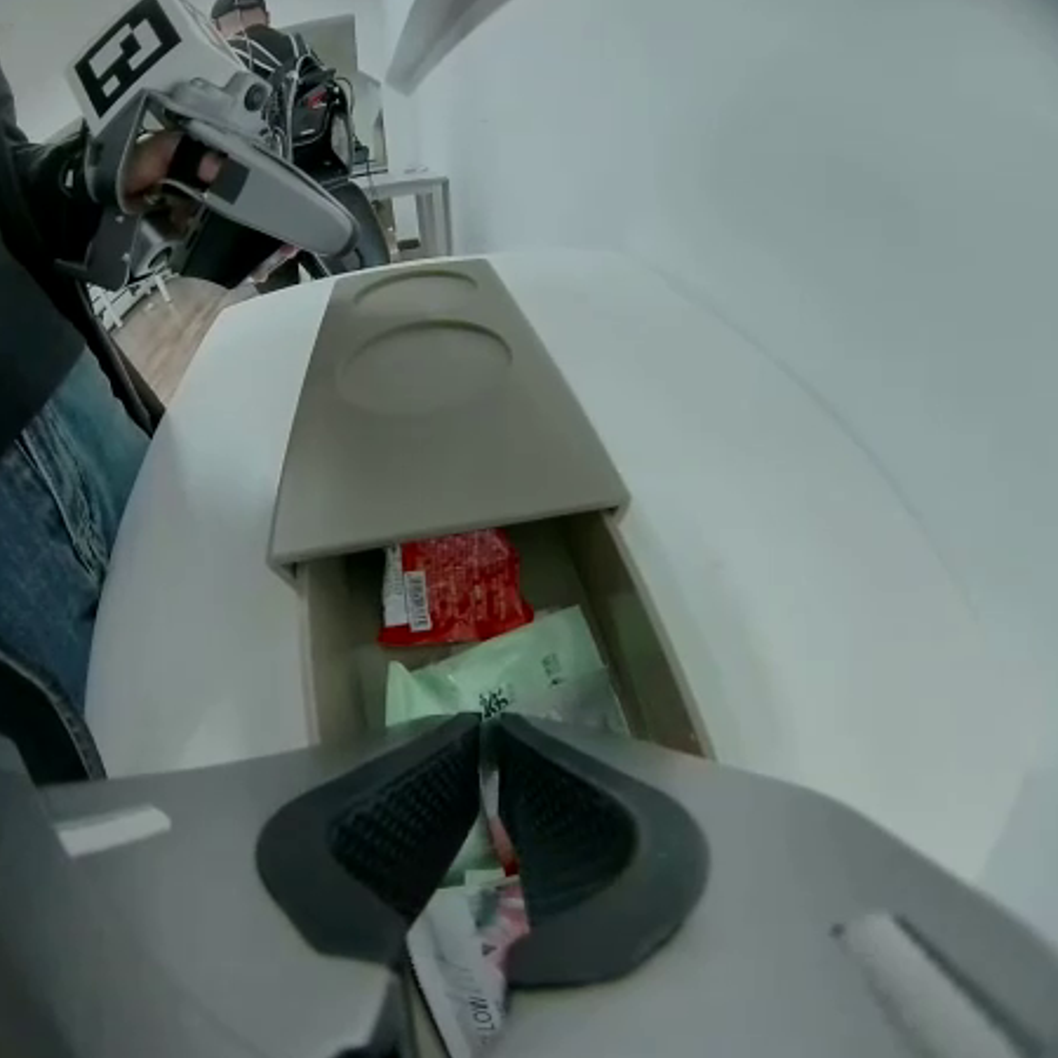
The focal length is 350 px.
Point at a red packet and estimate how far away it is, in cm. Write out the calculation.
Location: (454, 586)
Opposite edges: (385, 601), (517, 579)
Span in the image = √((517 − 385)² + (601 − 579)²) = 134 px
Physical span ≈ 5.5 cm
Distance = focal length × physical span ÷ span in the image = 350 × 5.5 ÷ 134 = 14.4 cm
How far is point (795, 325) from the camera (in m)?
0.261
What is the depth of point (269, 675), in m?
0.150
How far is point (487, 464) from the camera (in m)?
0.117
